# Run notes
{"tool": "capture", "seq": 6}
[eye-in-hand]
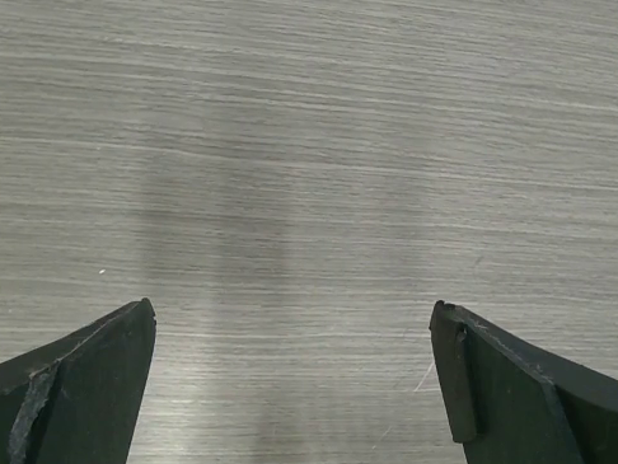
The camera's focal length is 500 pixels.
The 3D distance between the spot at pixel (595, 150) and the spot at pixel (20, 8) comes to 13.3 inches.
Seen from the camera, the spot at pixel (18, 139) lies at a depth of 10.0 inches.
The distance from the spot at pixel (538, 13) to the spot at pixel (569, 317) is 7.4 inches.
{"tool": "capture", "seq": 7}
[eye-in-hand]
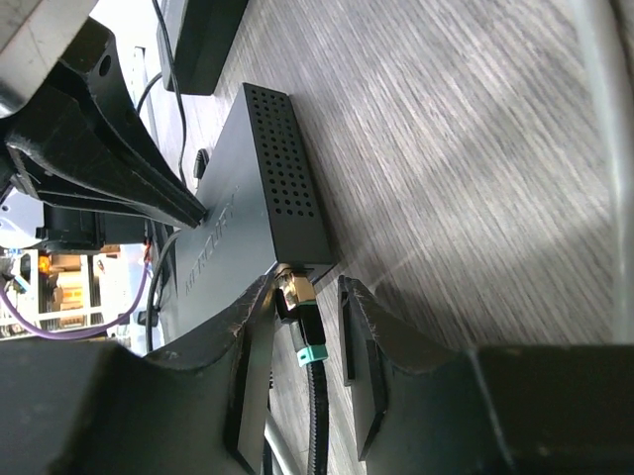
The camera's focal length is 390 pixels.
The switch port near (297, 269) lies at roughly 6.0 inches from the camera.
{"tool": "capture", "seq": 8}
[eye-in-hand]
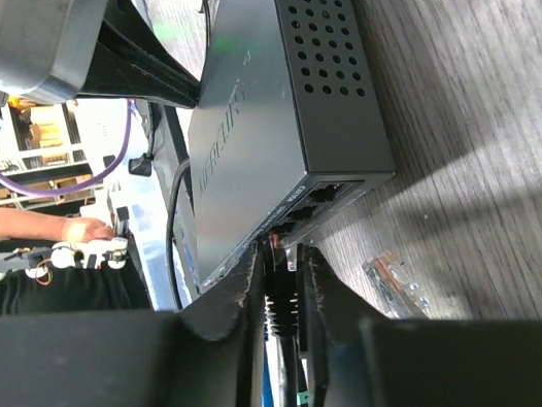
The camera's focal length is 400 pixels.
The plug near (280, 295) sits 5.0 inches from the camera.
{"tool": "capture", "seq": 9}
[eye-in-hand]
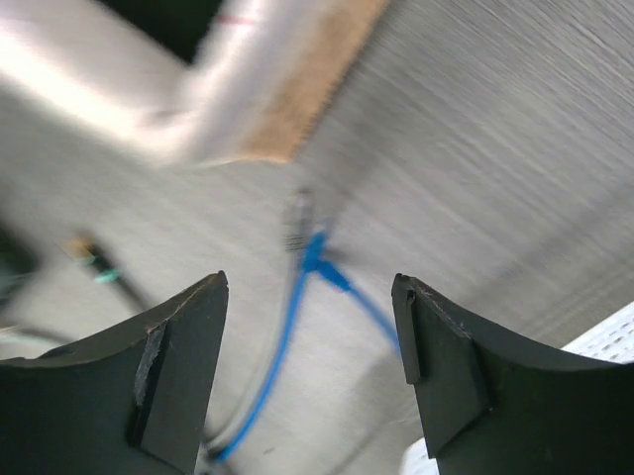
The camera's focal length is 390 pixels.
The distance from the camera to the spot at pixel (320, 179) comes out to 10.9 inches.
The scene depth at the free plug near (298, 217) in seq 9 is 11.2 inches.
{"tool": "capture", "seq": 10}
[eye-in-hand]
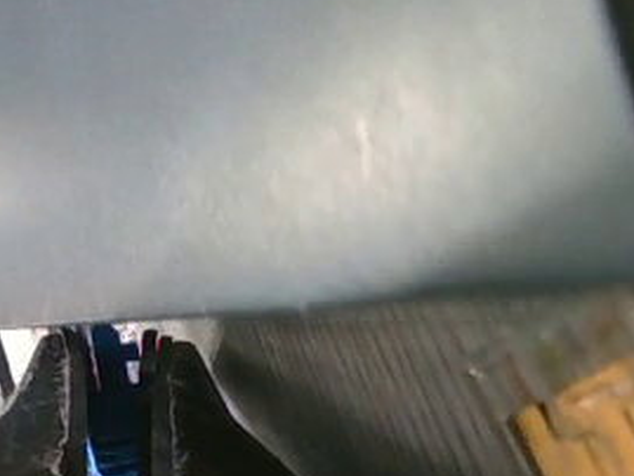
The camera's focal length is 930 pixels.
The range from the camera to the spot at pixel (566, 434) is 3.1 inches.
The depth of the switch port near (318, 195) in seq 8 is 4.9 inches.
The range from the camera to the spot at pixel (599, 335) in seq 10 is 2.9 inches.
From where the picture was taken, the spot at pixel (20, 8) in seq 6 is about 10.0 inches away.
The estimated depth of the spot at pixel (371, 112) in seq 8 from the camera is 4.7 inches.
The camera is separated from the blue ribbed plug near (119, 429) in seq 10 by 4.9 inches.
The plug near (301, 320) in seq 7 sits 5.5 inches from the camera.
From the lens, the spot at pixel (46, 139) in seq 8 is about 115.2 inches away.
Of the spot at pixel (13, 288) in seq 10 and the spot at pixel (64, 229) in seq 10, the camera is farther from the spot at pixel (13, 288) in seq 10.
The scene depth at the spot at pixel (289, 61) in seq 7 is 7.8 inches.
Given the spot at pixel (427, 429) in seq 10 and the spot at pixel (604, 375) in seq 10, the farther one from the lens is the spot at pixel (427, 429) in seq 10.
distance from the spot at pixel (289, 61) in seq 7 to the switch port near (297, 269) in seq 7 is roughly 4.4 inches
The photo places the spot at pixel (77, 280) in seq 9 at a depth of 12.0 inches.
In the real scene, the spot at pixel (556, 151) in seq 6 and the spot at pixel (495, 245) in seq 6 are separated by 2.8 inches, point to point.
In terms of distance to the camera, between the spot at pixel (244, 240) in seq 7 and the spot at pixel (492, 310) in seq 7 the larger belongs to the spot at pixel (244, 240) in seq 7.
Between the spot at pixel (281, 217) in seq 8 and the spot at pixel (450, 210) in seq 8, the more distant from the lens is the spot at pixel (281, 217) in seq 8.
